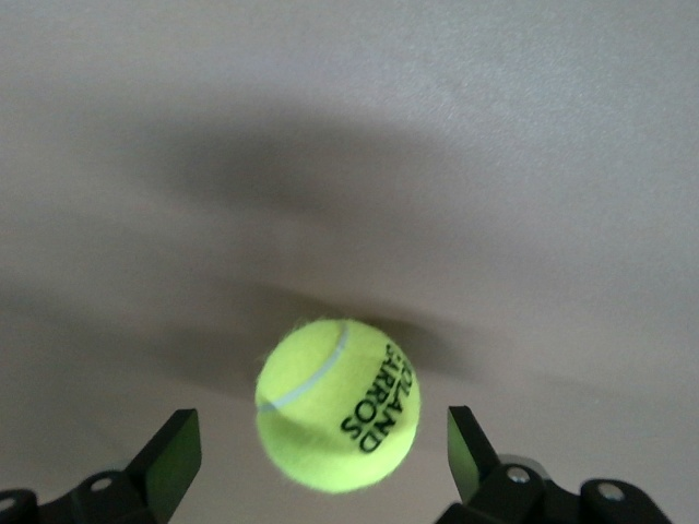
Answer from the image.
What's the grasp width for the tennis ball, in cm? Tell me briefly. 6.1 centimetres
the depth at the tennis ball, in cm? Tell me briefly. Maybe 14.6 centimetres.
